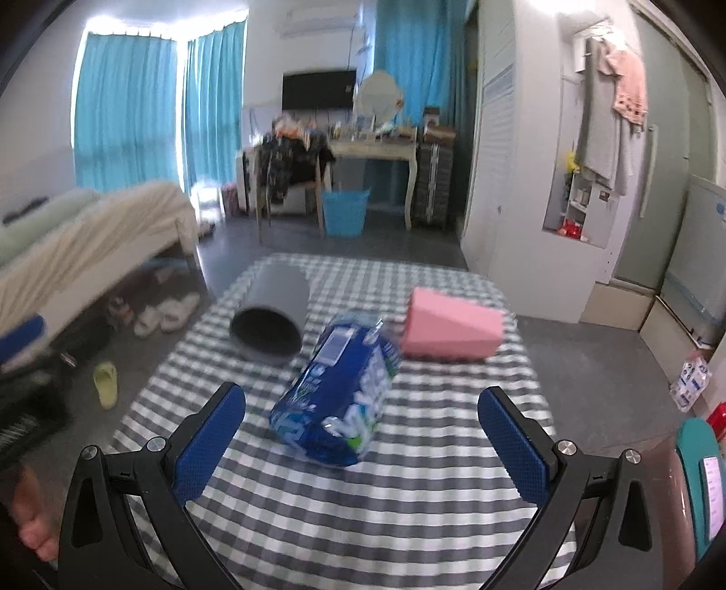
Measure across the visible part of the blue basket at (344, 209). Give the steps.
Physical size ≈ 29.6 cm
Opposite edges: (324, 215), (365, 213)
Size in the image = √((365 - 324)² + (215 - 213)²) = 41 px
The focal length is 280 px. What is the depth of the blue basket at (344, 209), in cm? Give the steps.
Depth = focal length × physical size / size in the image = 280 × 29.6 / 41 = 202.1 cm
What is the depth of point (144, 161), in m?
2.122
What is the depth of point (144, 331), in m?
0.996
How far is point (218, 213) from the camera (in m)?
2.427
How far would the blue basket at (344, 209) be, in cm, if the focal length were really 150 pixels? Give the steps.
Depth = focal length × physical size / size in the image = 150 × 29.6 / 41 = 108.3 cm
